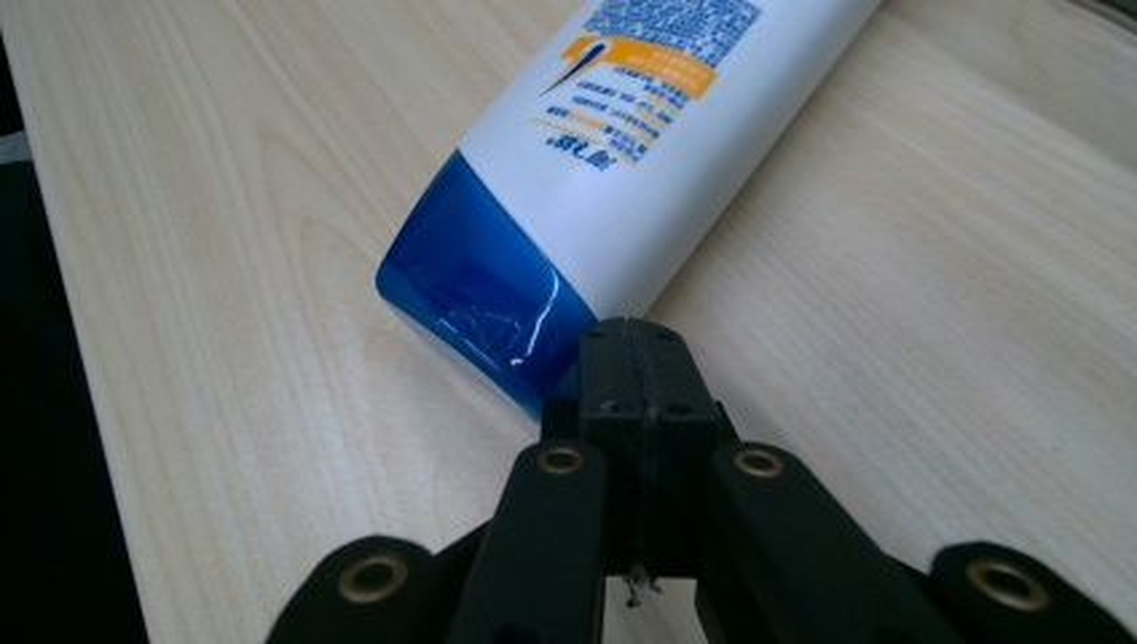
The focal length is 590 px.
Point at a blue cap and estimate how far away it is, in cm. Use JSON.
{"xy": [467, 275], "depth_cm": 12.0}
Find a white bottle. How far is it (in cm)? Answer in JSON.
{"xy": [599, 167], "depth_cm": 12.0}
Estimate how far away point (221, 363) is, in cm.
14.5
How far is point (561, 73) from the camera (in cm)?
13.1
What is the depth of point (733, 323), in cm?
12.7
